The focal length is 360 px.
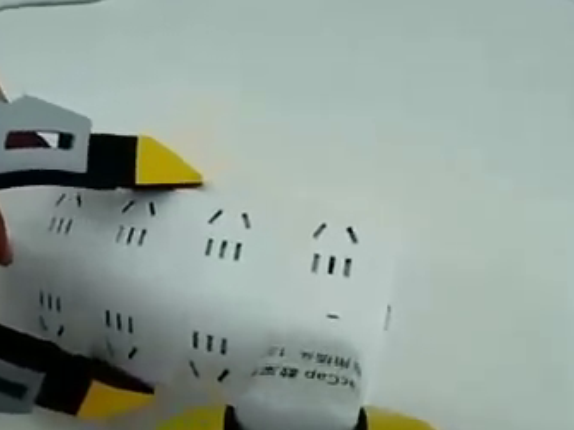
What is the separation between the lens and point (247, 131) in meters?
0.195

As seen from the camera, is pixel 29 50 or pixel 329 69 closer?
pixel 329 69

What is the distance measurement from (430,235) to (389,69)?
3.93 inches

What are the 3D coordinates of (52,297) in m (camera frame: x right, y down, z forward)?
(-0.133, 0.043, 0.170)

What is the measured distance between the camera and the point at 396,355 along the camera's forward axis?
0.167 meters

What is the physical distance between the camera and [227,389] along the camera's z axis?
0.154 m

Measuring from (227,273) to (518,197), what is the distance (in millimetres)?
164

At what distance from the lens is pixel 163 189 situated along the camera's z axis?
0.551 ft

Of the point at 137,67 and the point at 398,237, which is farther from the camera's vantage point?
the point at 137,67

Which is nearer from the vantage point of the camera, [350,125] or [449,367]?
[449,367]

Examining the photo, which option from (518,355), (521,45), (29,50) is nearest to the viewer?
(518,355)

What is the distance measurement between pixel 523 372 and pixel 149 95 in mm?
276

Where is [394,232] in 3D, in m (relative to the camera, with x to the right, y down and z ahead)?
(0.055, 0.008, 0.178)

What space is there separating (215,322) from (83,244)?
8.3 centimetres

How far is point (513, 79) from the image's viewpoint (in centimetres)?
19.0

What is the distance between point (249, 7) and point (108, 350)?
22.5 cm

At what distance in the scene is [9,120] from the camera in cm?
9.4

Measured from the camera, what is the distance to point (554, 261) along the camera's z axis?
16.7 centimetres

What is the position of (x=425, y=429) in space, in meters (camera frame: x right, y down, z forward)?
(0.038, 0.058, 0.081)

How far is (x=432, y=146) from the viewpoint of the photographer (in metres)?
0.185

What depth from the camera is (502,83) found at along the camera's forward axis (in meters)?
0.190

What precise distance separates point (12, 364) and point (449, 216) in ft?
0.724

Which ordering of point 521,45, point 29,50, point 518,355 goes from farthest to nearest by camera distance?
1. point 29,50
2. point 521,45
3. point 518,355
